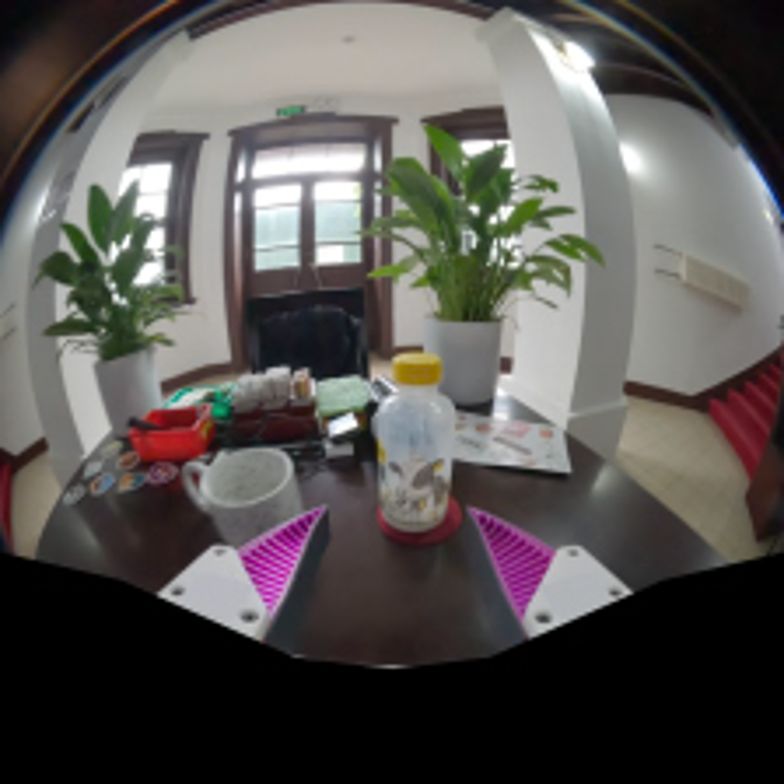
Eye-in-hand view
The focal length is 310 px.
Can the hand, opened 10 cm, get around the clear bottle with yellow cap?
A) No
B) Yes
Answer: B
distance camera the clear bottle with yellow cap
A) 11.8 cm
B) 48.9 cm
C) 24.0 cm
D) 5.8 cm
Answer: C
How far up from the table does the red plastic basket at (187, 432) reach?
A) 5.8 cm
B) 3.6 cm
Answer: A
